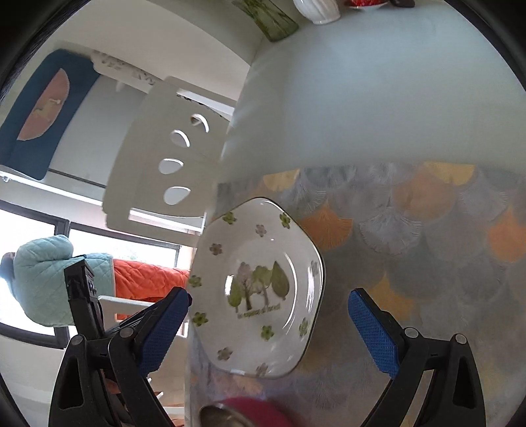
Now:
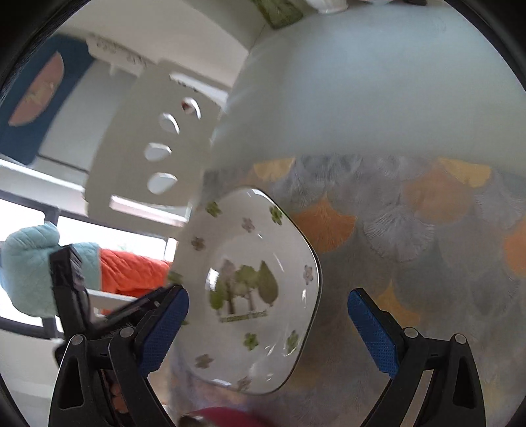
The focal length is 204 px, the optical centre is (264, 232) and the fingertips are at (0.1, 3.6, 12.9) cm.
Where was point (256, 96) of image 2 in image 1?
[261, 111]
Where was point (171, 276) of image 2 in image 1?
[193, 279]
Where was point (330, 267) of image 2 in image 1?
[332, 263]
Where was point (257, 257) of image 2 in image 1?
[270, 258]
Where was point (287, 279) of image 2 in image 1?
[297, 275]
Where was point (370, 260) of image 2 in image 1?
[366, 255]
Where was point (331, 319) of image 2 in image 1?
[335, 307]
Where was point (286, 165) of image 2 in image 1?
[291, 176]
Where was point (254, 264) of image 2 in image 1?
[268, 264]
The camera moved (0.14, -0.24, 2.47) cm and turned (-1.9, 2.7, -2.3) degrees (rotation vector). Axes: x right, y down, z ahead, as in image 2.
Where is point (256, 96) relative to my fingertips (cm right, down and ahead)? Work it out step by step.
Same point in image 1: (261, 111)
Lens distortion: too large to triangulate
Estimated depth ≈ 23.7 cm
Right of the camera ≈ -1.1 cm
Down from the camera ≈ -18.9 cm
Offset = (right, down, depth) - fingertips = (-1.1, -18.9, 23.7) - (0.1, 3.6, 12.9) = (-1.2, -22.5, 10.8) cm
Between the fingers? no
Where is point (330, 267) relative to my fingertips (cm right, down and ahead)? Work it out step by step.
Same point in image 1: (332, 263)
Lens distortion: too large to triangulate
Estimated depth ≈ 12.6 cm
Right of the camera ≈ 4.3 cm
Down from the camera ≈ 2.3 cm
Offset = (right, down, depth) - fingertips = (4.3, 2.3, 12.6) - (0.1, 3.6, 12.9) = (4.2, -1.3, -0.3) cm
Between the fingers? maybe
